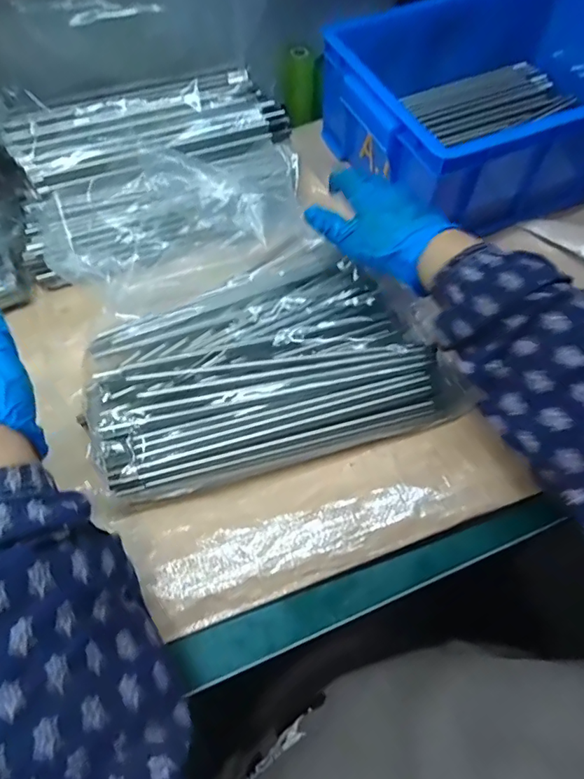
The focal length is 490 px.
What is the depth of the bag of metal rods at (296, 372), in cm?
42.8
